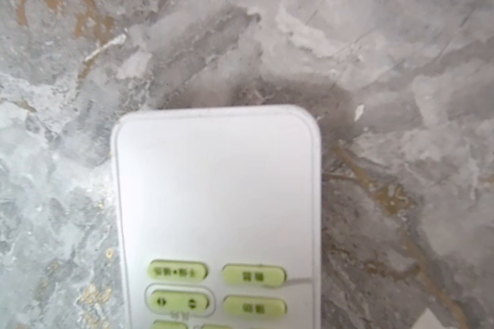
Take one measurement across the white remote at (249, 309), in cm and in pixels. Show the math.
Physical size ≈ 5.4 cm
Edges: (125, 313), (320, 308)
Apparent size = √((320 − 125)² + (313 − 308)²) = 195 px
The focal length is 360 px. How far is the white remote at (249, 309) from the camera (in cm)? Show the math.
Distance = focal length × physical size ÷ apparent size = 360 × 5.4 ÷ 195 = 10.0 cm
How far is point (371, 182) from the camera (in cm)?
10.0
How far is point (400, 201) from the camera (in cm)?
9.9
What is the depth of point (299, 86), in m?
0.100
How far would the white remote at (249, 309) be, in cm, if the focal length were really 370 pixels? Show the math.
Distance = focal length × physical size ÷ apparent size = 370 × 5.4 ÷ 195 = 10.2 cm
